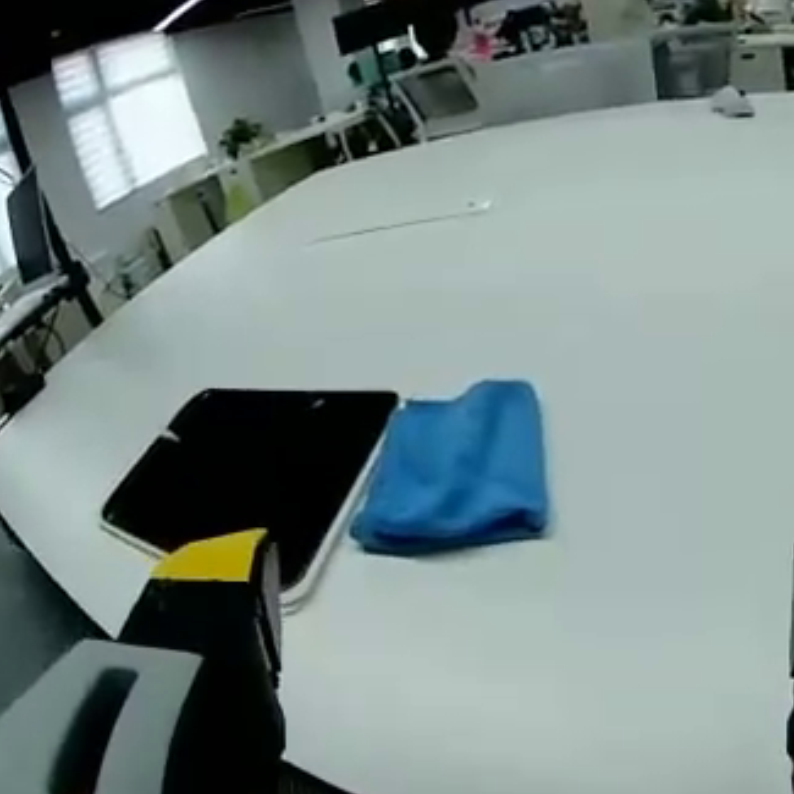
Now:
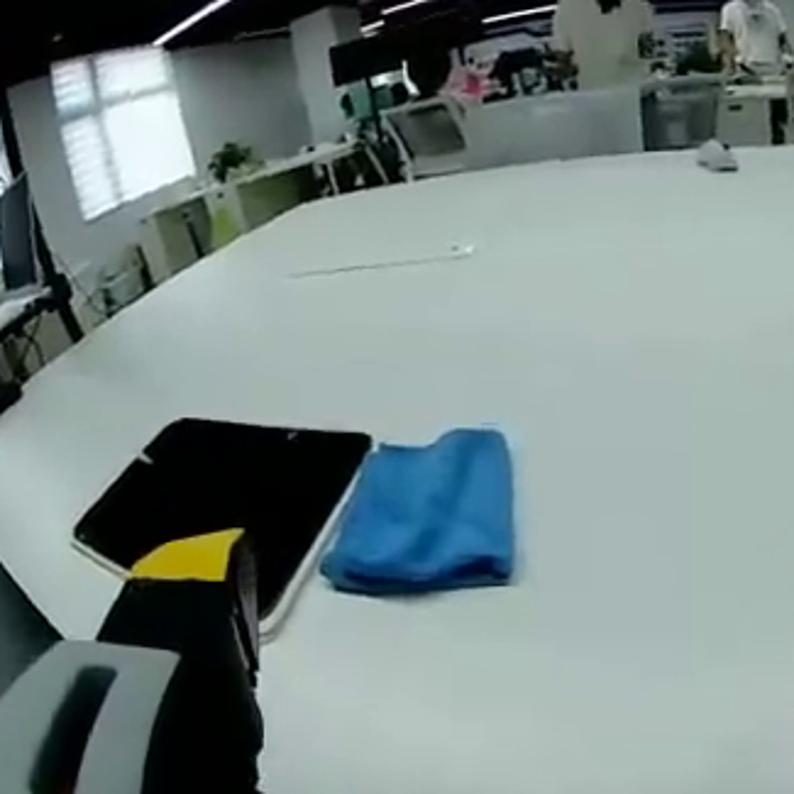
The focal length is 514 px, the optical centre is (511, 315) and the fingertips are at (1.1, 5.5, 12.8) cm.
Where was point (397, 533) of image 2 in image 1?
[425, 494]
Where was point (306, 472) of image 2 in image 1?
[332, 437]
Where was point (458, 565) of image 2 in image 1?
[492, 519]
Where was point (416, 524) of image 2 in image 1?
[444, 484]
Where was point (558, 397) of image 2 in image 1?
[584, 347]
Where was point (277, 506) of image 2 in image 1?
[304, 474]
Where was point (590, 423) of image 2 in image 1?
[617, 373]
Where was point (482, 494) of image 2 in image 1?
[512, 450]
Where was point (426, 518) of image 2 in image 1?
[454, 478]
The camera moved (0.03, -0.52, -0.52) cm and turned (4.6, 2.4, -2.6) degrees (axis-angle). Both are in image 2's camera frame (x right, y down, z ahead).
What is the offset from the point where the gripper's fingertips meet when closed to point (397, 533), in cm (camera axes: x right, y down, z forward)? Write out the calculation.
In image 1: (425, 494)
Lens distortion: too large to triangulate
Depth ≈ 23.8 cm
Right of the camera ≈ -5.8 cm
Down from the camera ≈ 11.0 cm
Offset = (right, down, depth) - fingertips = (-5.8, 11.0, 23.8) - (1.1, 5.5, 12.8) = (-6.9, 5.5, 11.0) cm
If I closed now, would that point be between the fingertips? no
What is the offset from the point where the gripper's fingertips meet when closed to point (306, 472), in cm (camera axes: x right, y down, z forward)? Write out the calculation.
In image 1: (332, 437)
Lens distortion: too large to triangulate
Depth ≈ 30.1 cm
Right of the camera ≈ -13.2 cm
Down from the camera ≈ 10.1 cm
Offset = (right, down, depth) - fingertips = (-13.2, 10.1, 30.1) - (1.1, 5.5, 12.8) = (-14.3, 4.6, 17.3) cm
If I closed now, would that point be between the fingertips? no
